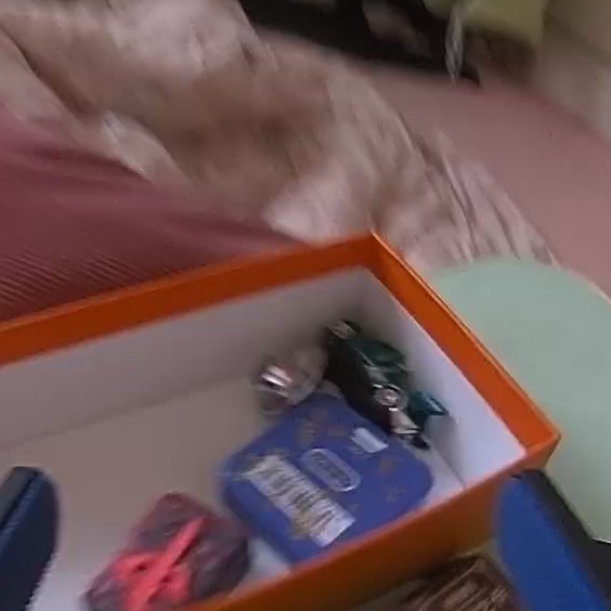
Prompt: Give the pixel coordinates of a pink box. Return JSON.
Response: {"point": null}

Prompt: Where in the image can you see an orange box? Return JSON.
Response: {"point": [505, 384]}

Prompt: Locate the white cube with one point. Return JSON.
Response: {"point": null}

